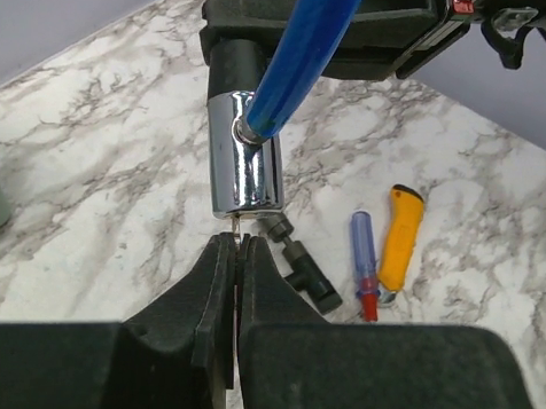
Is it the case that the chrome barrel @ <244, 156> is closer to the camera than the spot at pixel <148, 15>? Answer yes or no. yes
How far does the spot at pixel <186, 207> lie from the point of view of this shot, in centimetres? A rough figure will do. Depth: 49cm.
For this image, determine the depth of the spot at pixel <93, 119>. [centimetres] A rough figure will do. The depth is 55cm.
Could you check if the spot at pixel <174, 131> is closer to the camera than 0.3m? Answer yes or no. no
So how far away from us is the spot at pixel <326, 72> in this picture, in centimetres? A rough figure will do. 19cm from the camera.
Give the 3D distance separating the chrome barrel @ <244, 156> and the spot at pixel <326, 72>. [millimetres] Best guess: 73mm.
